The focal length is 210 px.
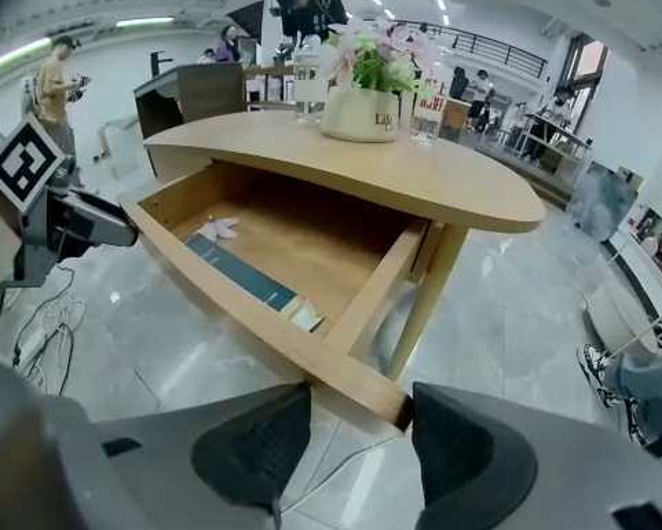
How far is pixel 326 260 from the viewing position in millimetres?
190

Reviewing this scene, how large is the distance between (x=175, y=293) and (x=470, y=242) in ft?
4.107

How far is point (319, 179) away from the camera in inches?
7.41

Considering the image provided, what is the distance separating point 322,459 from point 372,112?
61.9 cm

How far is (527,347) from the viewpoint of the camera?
1.536 feet

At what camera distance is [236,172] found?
343 millimetres

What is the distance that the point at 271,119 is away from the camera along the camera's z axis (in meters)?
0.497

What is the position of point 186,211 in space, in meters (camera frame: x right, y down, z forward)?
(-0.227, -0.086, 0.297)

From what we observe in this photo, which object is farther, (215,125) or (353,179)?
(215,125)

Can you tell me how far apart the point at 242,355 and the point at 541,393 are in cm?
87.2

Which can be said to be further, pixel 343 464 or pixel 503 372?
pixel 503 372

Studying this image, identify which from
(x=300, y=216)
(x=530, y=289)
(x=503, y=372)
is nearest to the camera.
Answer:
(x=300, y=216)

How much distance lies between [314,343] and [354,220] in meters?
0.171

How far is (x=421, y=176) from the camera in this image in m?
0.189

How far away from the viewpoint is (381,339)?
20.63 inches

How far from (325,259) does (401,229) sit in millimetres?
97

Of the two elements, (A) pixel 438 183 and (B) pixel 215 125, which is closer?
(A) pixel 438 183

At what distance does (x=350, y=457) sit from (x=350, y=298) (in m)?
0.401

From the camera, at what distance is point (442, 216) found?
152 millimetres

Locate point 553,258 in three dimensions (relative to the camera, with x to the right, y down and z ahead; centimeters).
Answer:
(137.6, -8.1, 85.6)

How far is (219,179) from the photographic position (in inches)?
12.74

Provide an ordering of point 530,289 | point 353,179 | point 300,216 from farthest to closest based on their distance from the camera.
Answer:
point 530,289 → point 300,216 → point 353,179

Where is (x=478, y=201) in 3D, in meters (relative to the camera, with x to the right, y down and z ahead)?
(0.134, -0.062, 0.161)
